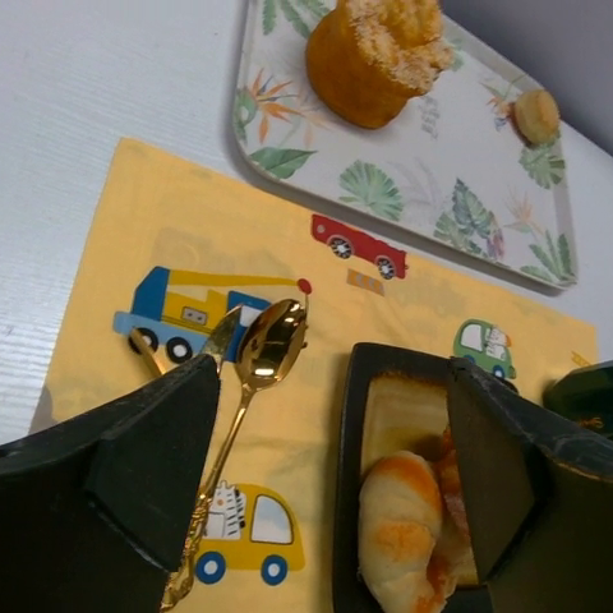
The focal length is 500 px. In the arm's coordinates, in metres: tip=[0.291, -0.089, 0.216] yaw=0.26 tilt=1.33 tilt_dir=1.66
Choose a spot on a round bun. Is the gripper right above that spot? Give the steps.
Round bun: at (377, 54)
Where the gripper would land: (146, 441)
Gap right in the picture ≈ 0.105 m
Gap up in the picture ≈ 0.303 m
Picture right, in the arm's axes = (cos(yaw), sin(yaw)) = (cos(0.26), sin(0.26)) = (0.966, 0.257)
Picture up, in the arm's axes = (-sin(yaw), cos(yaw)) = (-0.257, 0.966)
Move = gap right * picture right + gap up * picture up = 0.105 * (0.966, 0.257) + 0.303 * (-0.257, 0.966) = (0.024, 0.320) m
Goal = tip + move = (0.291, -0.089) + (0.024, 0.320) = (0.315, 0.231) m
Distance to move = sqrt(0.024^2 + 0.320^2) = 0.321 m
Lined up (within 0.02 m)? 0.321 >= 0.02, so no
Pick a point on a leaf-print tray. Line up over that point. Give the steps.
Leaf-print tray: at (448, 171)
Where the gripper would land: (146, 441)
Gap right in the picture ≈ 0.257 m
Gap up in the picture ≈ 0.301 m
Picture right, in the arm's axes = (cos(yaw), sin(yaw)) = (cos(0.26), sin(0.26)) = (0.966, 0.257)
Picture up, in the arm's axes = (-sin(yaw), cos(yaw)) = (-0.257, 0.966)
Move = gap right * picture right + gap up * picture up = 0.257 * (0.966, 0.257) + 0.301 * (-0.257, 0.966) = (0.171, 0.357) m
Goal = tip + move = (0.291, -0.089) + (0.171, 0.357) = (0.462, 0.268) m
Distance to move = sqrt(0.171^2 + 0.357^2) = 0.396 m
Lined up already (within 0.02 m)? 0.396 >= 0.02, so no
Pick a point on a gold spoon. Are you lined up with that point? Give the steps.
Gold spoon: at (272, 344)
Where the gripper would land: (146, 441)
Gap right in the picture ≈ 0.065 m
Gap up in the picture ≈ 0.068 m
Picture right, in the arm's axes = (cos(yaw), sin(yaw)) = (cos(0.26), sin(0.26)) = (0.966, 0.257)
Picture up, in the arm's axes = (-sin(yaw), cos(yaw)) = (-0.257, 0.966)
Move = gap right * picture right + gap up * picture up = 0.065 * (0.966, 0.257) + 0.068 * (-0.257, 0.966) = (0.045, 0.082) m
Goal = tip + move = (0.291, -0.089) + (0.045, 0.082) = (0.336, -0.007) m
Distance to move = sqrt(0.045^2 + 0.082^2) = 0.094 m
Lined up (within 0.02 m)? 0.094 >= 0.02, so no
